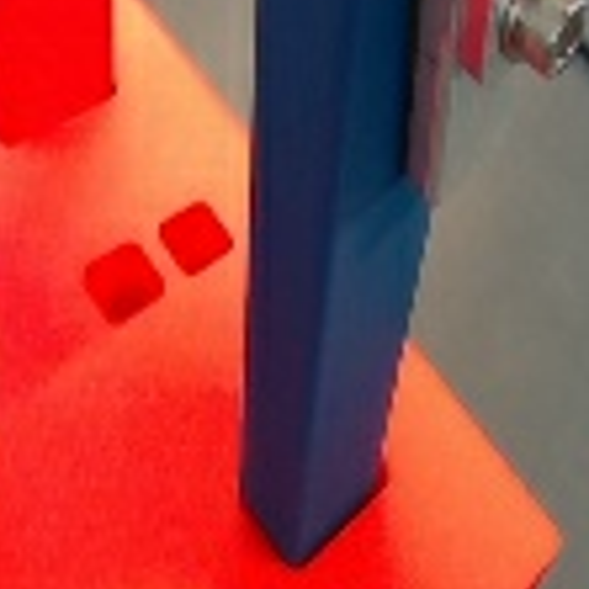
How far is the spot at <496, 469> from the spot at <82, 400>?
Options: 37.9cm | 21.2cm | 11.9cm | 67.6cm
11.9cm

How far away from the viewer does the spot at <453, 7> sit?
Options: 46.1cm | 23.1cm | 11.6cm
11.6cm

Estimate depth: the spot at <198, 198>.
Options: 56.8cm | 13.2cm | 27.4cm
27.4cm

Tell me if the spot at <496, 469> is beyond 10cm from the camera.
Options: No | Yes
Yes

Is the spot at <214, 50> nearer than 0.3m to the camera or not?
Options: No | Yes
No

